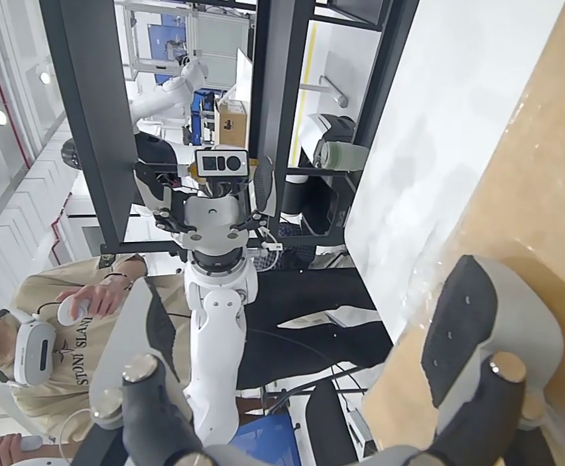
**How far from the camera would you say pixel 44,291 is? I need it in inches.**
35.3 inches.

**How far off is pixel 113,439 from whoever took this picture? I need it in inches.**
3.0 inches.

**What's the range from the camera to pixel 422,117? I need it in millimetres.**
391 millimetres.

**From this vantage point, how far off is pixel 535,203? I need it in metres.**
0.082 metres.

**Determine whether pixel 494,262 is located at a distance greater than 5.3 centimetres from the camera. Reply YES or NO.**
YES.

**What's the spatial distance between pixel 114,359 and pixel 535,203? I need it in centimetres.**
12.5 centimetres.

